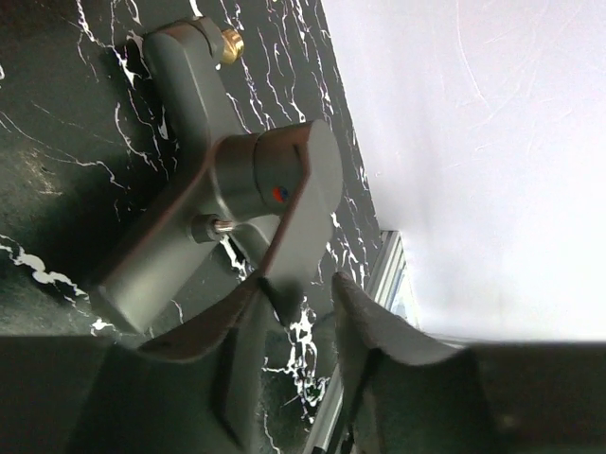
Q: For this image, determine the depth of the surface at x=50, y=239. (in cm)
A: 16.4cm
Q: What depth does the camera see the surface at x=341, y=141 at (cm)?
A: 44.5cm
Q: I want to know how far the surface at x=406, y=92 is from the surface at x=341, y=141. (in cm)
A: 13.4cm
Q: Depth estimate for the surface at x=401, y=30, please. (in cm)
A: 45.1cm
